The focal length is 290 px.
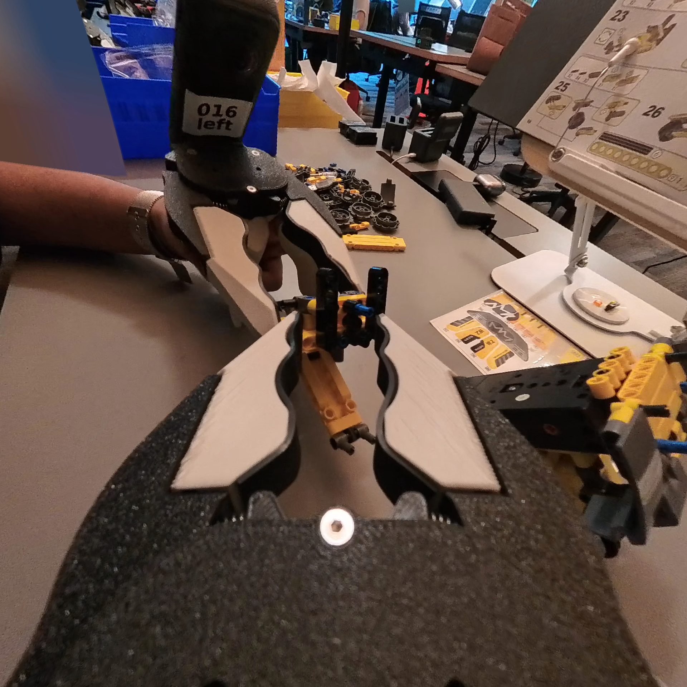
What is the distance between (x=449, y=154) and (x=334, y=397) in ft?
9.744

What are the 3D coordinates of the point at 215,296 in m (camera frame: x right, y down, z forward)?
(-0.132, -0.048, 0.296)

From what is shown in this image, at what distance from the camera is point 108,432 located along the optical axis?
7.83 inches

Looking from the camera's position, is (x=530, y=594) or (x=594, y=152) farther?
(x=594, y=152)

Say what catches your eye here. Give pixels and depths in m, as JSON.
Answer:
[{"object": "stand", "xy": [581, 233], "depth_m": 0.352}, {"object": "assembly", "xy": [327, 390], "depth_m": 0.163}]

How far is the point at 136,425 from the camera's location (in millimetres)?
205

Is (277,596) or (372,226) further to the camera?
(372,226)

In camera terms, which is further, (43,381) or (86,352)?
(86,352)

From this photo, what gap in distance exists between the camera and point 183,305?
283 millimetres

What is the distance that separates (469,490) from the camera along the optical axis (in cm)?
6.2

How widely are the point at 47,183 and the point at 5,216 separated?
0.182 ft

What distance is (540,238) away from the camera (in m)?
0.469

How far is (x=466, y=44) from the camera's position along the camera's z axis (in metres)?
2.474

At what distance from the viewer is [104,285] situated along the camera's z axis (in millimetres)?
286

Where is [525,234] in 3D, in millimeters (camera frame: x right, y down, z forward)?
(298, -178, 471)

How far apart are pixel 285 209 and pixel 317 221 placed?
0.027 m

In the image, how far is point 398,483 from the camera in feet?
0.240

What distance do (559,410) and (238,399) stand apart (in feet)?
0.484
